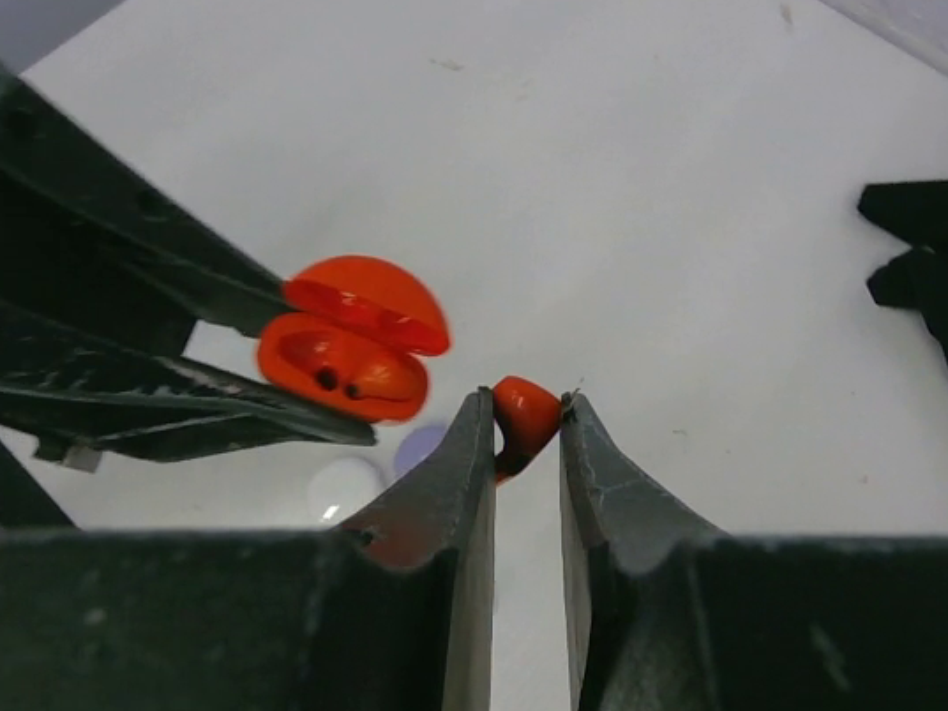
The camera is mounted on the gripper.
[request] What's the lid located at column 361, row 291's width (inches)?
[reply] 0.8 inches
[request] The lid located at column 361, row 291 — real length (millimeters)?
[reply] 40 millimeters
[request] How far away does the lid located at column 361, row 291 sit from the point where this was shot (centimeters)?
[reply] 18.2 centimeters
